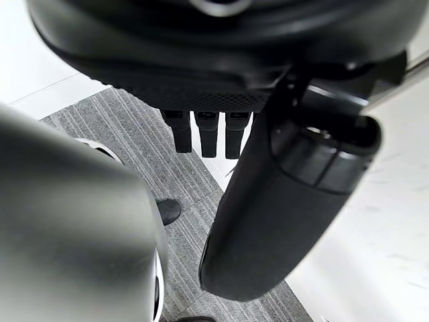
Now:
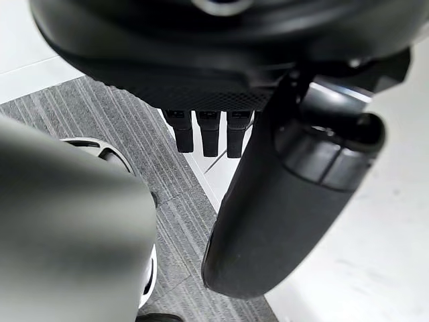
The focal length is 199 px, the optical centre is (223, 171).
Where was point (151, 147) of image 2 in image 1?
[169, 155]
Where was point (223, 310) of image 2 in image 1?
[255, 313]
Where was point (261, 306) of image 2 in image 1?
[293, 307]
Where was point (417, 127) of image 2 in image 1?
out of view
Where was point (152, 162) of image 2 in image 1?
[171, 170]
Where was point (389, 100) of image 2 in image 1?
out of view
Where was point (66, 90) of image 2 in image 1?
[83, 108]
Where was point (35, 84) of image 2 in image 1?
[54, 104]
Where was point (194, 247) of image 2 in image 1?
hidden
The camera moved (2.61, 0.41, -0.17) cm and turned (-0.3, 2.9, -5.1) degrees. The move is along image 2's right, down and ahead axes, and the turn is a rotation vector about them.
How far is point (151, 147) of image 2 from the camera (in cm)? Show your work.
Match in image 1: (169, 155)
Lens distortion: small
With the camera's turn undone = (169, 155) rotated by (0.3, -2.9, 5.1) degrees = (160, 148)
Disparity in x = 160 - 151 = 9 px, too small to triangulate
Depth: about 59.5 cm
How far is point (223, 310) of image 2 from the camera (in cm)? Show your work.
Match in image 1: (255, 313)
Lens distortion: small
With the camera's turn undone = (255, 313) rotated by (0.3, -2.9, 5.1) degrees = (232, 313)
Disparity in x = 232 - 223 = 9 px, too small to triangulate
Depth: about 55.3 cm
